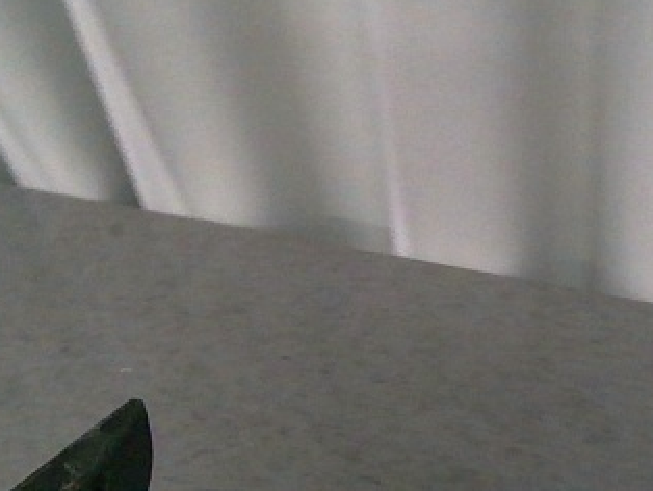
### How far is point (171, 42) to point (489, 78)?
A: 29 mm
B: 204 mm
C: 106 mm
D: 55 mm
B

### Can you estimate how far point (387, 192) is from point (310, 209)?
A: 34 mm
B: 64 mm
B

### I'm trying to figure out how much farther back point (387, 192) is than point (452, 388). Any idea?
A: 93 mm
B: 44 mm
A

### Distance of point (296, 161) relative to point (25, 42)?
A: 202 mm
B: 943 mm
C: 437 mm
D: 2037 mm
A

